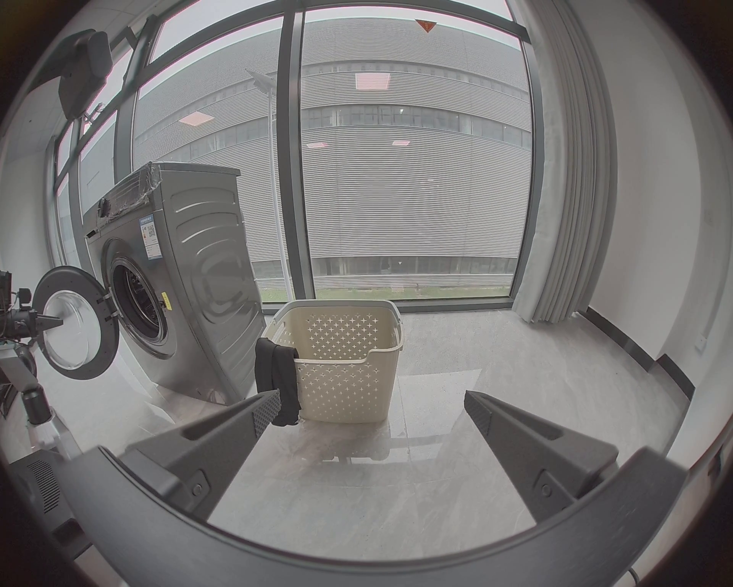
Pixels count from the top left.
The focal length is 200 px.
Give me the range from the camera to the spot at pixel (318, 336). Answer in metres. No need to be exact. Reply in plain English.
It's about 0.73 m away.

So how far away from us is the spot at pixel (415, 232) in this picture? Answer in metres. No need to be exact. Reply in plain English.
Its depth is about 1.13 m.

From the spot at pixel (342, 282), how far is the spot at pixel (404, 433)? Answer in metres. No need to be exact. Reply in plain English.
Straight line: 0.92 m.

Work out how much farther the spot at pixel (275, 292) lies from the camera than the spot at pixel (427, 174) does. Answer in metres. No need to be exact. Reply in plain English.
0.28 m, approximately.

